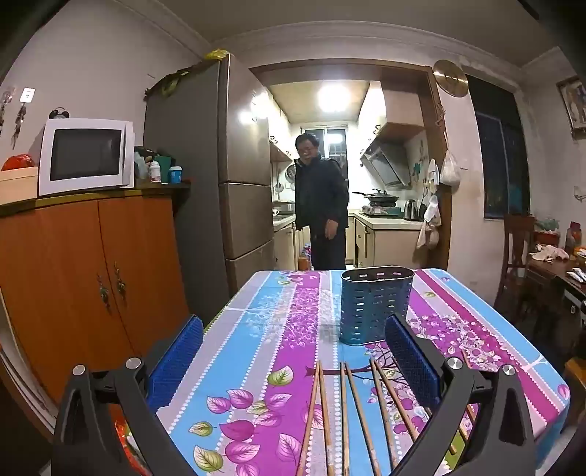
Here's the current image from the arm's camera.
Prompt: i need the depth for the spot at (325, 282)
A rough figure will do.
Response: 76 cm

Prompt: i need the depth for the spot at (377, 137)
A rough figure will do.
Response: 203 cm

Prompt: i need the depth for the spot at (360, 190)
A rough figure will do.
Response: 355 cm

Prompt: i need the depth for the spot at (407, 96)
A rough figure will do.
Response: 145 cm

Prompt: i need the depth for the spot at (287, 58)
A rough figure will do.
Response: 130 cm

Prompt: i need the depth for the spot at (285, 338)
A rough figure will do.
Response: 46 cm

